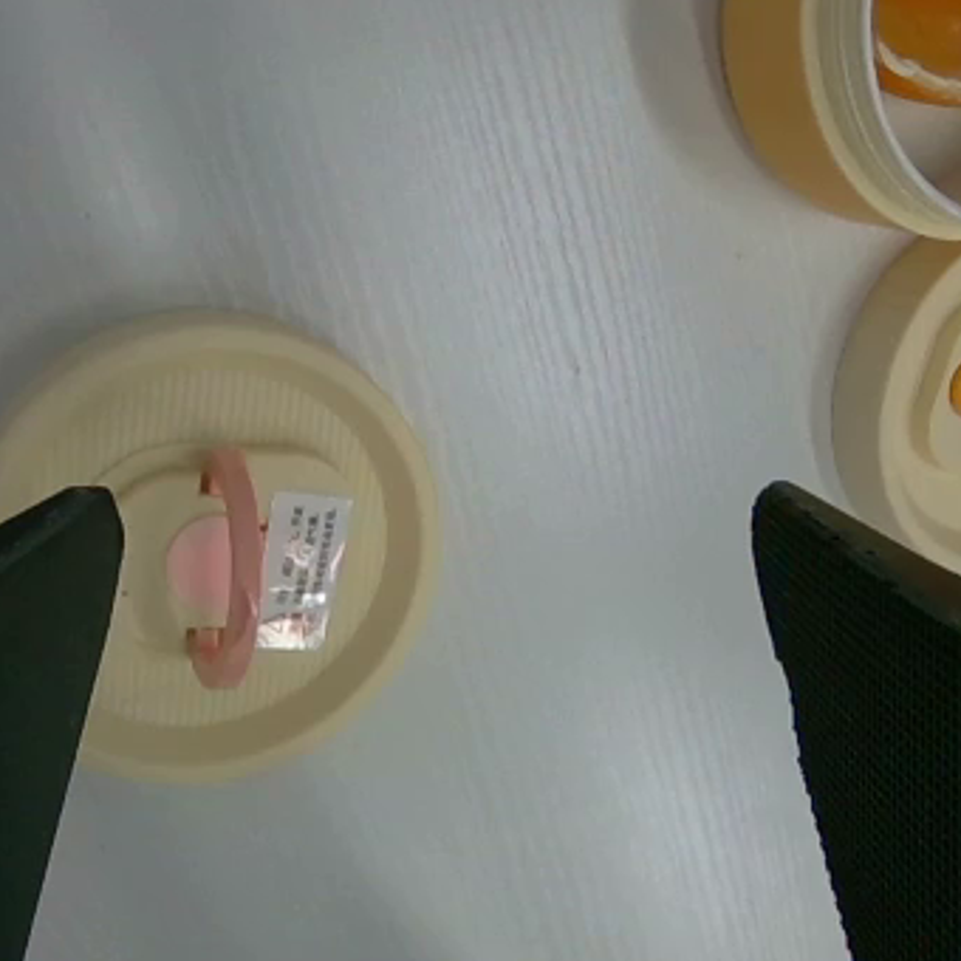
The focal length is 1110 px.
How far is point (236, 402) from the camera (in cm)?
25.8
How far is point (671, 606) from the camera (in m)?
0.332
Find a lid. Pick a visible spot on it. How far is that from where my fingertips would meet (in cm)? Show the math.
Where the fingertips would meet: pixel (425, 514), depth ≈ 14.9 cm
Lid: pixel (199, 414), depth ≈ 25.6 cm
Ahead = object depth - fingertip depth = 25.6 - 14.9 = 10.7 cm
Right of the fingertips ≈ -5.2 cm
Down from the fingertips ≈ -0.9 cm
Distance = √(ahead² + right² + down²) = √(10.7² + (-5.2)² + (-0.9)²) = 11.9 cm
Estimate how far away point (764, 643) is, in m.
0.347
